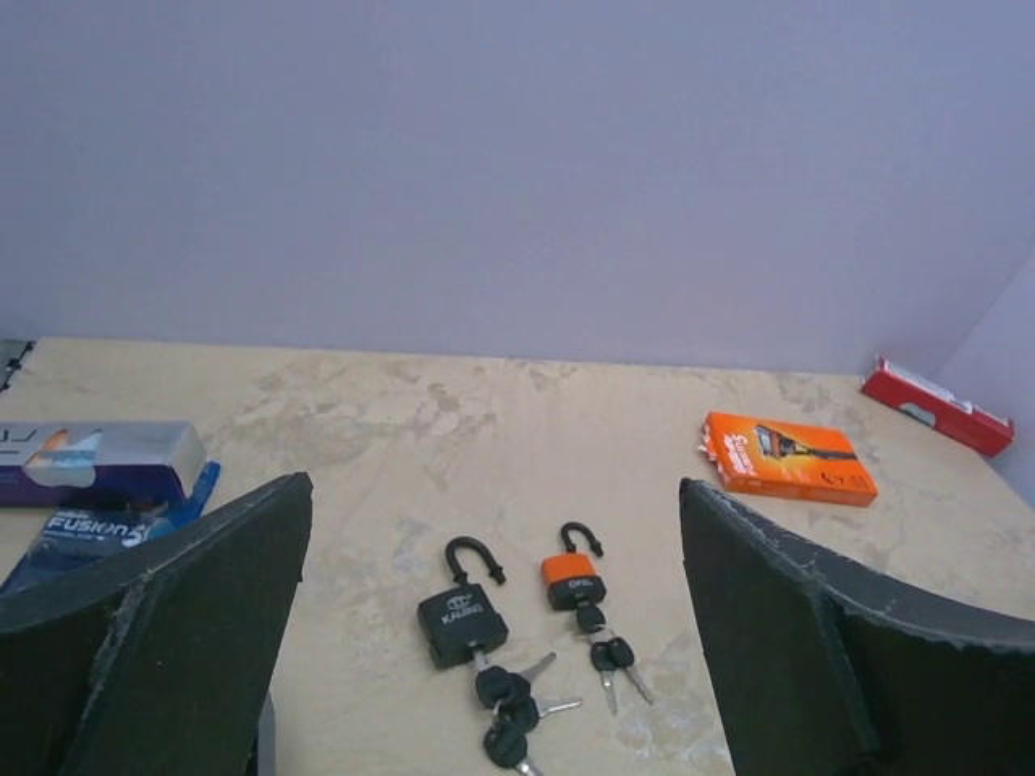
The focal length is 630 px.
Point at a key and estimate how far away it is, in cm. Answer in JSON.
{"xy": [505, 742], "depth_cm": 41.9}
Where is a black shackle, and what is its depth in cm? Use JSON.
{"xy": [458, 542], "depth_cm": 53.4}
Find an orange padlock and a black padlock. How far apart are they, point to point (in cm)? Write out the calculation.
Orange padlock: pixel (573, 582), depth ≈ 50.8 cm
Black padlock: pixel (461, 626), depth ≈ 45.6 cm
Gap in the image plane ≈ 8.6 cm
Depth gap = 50.8 - 45.6 = 5.2 cm
Straight-line distance = √(gap in the image plane² + depth gap²) = √(8.6² + 5.2²) = 10.0 cm
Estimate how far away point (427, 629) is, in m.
0.46
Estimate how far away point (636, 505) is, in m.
0.62
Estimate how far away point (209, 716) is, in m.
0.10
